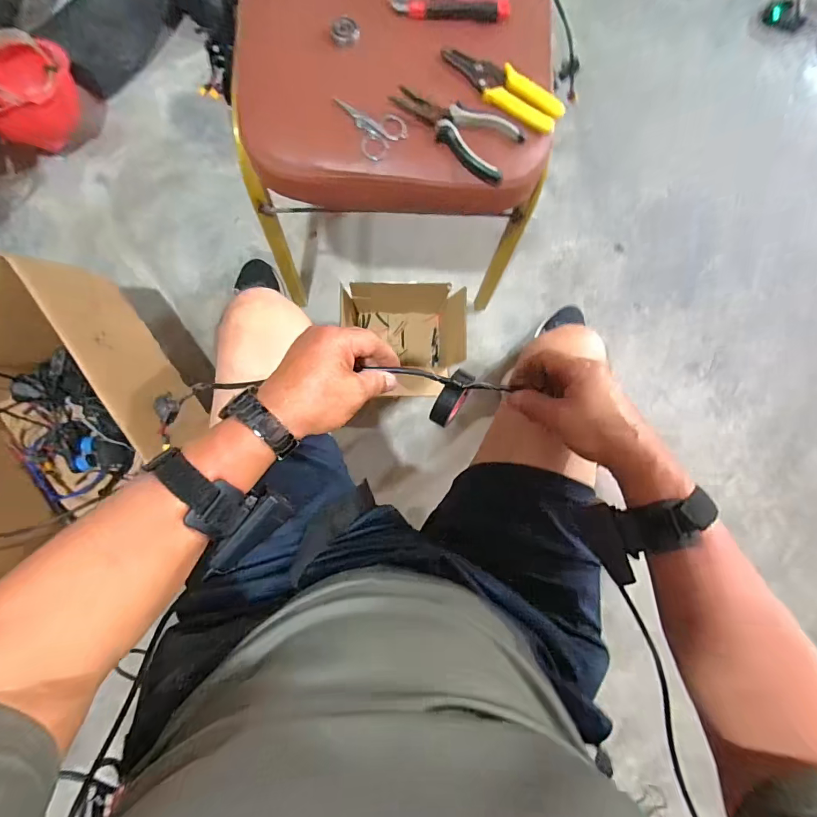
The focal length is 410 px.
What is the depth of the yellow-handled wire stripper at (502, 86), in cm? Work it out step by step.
Opposite edges: (442, 49), (554, 129)
Real span across the line of sight ≈ 16.1 cm
Apparent span = √((554 − 442)² + (129 − 49)²) = 138 px
Distance from the camera = focal length × real span ÷ apparent span = 410 × 16.1 ÷ 138 = 47.8 cm
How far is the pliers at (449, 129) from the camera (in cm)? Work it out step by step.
Opposite edges: (391, 101), (501, 170)
Real span across the line of sight ≈ 14.9 cm
Apparent span = √((501 − 391)² + (170 − 101)²) = 130 px
Distance from the camera = focal length × real span ÷ apparent span = 410 × 14.9 ÷ 130 = 47.0 cm
